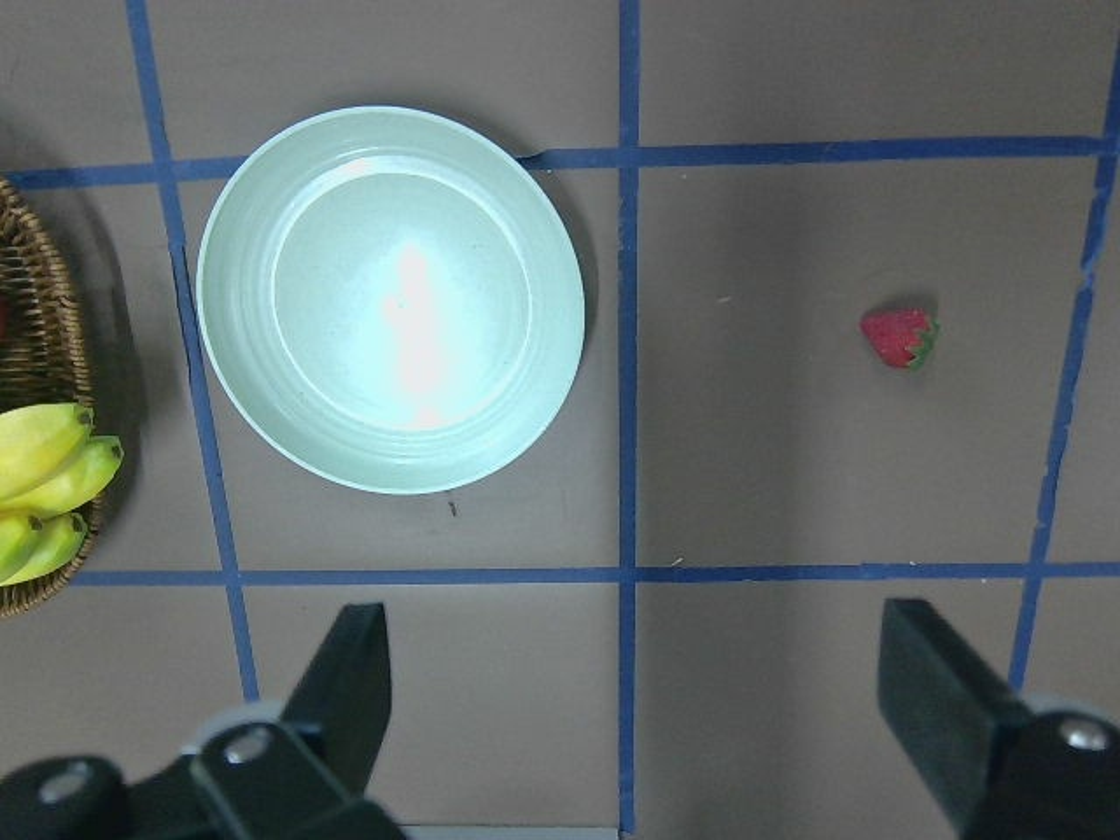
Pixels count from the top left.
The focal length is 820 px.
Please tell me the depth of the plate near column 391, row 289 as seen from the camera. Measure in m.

0.429 metres

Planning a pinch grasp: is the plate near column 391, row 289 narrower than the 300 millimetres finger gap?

Yes

